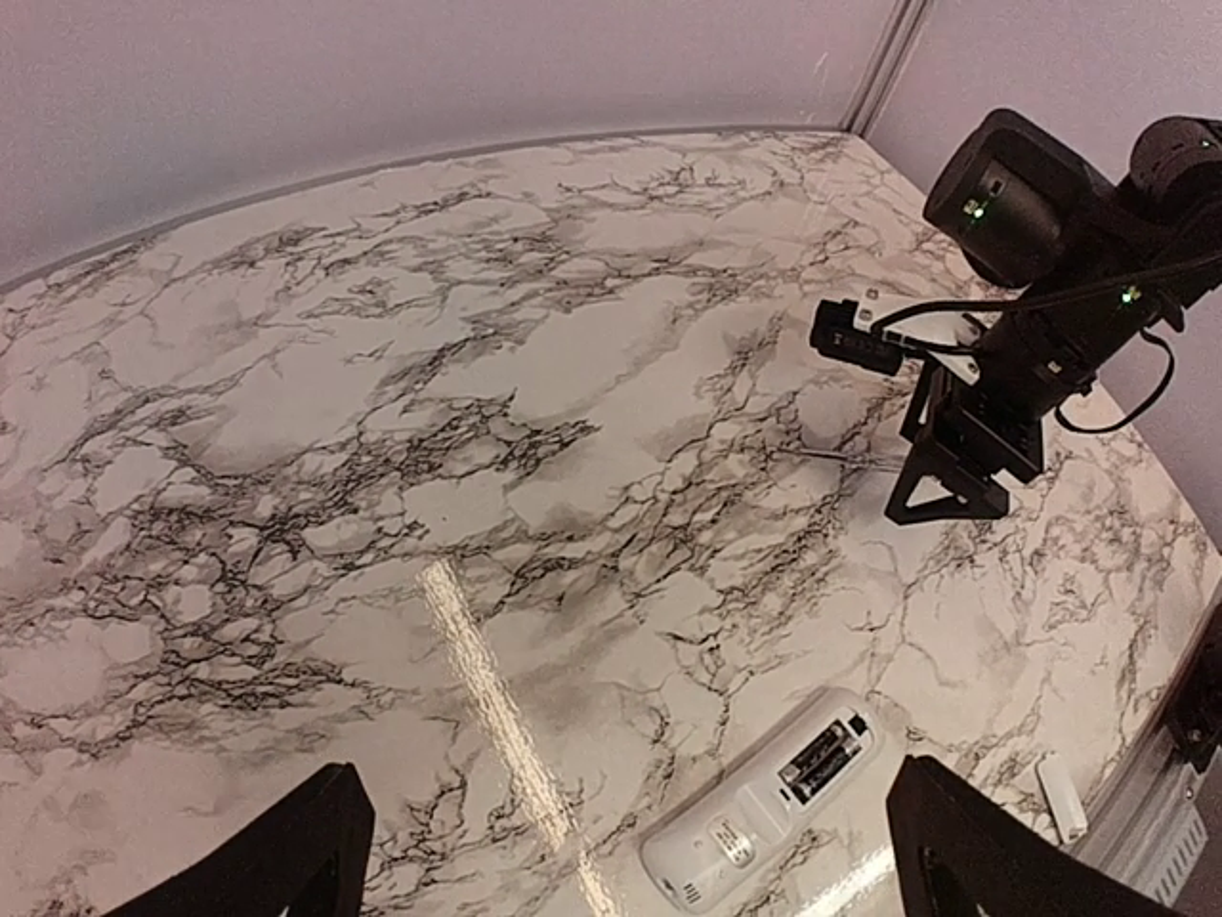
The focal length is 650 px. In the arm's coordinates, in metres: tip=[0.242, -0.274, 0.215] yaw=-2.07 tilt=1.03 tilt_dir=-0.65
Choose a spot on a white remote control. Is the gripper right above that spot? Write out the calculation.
White remote control: at (718, 841)
Where the gripper would land: (529, 836)
Gap right in the picture ≈ 0.084 m
Gap up in the picture ≈ -0.003 m
Picture right, in the arm's axes = (cos(yaw), sin(yaw)) = (cos(-2.07), sin(-2.07)) = (-0.479, -0.878)
Picture up, in the arm's axes = (-sin(yaw), cos(yaw)) = (0.878, -0.479)
Move = gap right · picture right + gap up · picture up = 0.084 · (-0.479, -0.878) + (-0.003) · (0.878, -0.479) = (-0.043, -0.072) m
Goal = tip + move = (0.242, -0.274) + (-0.043, -0.072) = (0.199, -0.346) m
Distance to move = √((-0.043)² + (-0.072)²) = 0.084 m
Lined up (within 0.02 m)? 0.084 ≥ 0.02, so no
